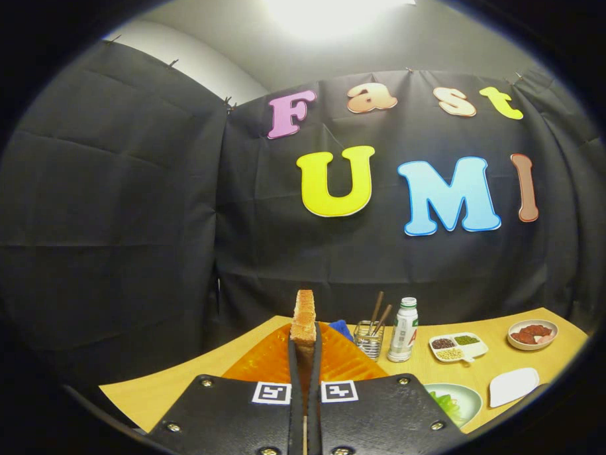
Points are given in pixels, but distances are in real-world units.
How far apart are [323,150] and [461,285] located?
0.800 meters

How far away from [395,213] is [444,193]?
199mm

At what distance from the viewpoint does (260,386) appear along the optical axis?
6.1 centimetres

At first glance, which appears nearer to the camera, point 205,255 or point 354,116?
point 354,116

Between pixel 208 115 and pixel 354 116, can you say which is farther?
pixel 208 115

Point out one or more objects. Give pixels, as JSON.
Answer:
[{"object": "bright overhead light", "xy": [327, 8]}, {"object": "pale grey plaster wall", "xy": [248, 41]}, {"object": "light wooden table", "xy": [175, 389]}]

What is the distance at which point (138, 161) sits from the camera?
2.100ft

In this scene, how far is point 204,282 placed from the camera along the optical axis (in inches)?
37.55

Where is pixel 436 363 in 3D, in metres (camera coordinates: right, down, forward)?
(0.338, 0.389, 0.361)

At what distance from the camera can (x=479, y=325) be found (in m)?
0.483

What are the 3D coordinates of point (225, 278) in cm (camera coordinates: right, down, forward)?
(-38.3, 28.2, 99.5)

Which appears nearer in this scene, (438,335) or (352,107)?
(438,335)

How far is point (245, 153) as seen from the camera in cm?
101.8

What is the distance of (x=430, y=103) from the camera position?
654 mm

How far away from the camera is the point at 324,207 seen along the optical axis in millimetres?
820

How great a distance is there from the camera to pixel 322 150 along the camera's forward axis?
85.8 cm

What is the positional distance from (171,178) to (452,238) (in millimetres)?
1125

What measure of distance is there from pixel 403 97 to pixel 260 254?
1026mm
